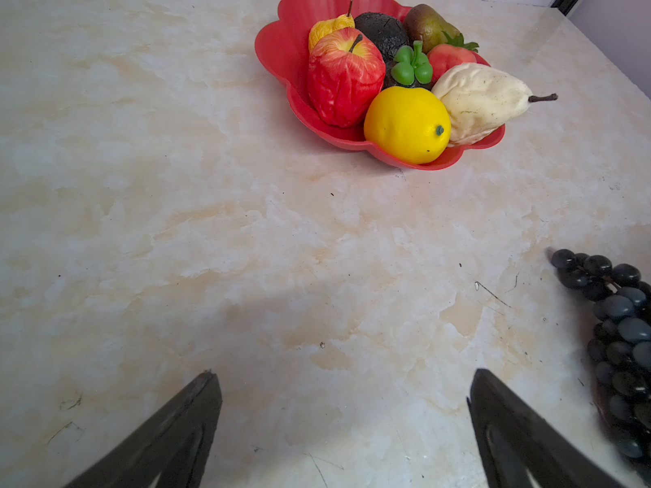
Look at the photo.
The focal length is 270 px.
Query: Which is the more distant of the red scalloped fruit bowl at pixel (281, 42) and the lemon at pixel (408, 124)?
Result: The red scalloped fruit bowl.
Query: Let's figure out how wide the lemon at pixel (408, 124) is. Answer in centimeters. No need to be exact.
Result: Just about 7 centimeters.
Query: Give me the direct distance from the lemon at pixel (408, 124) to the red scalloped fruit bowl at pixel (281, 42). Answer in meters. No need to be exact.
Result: My estimate is 0.15 meters.
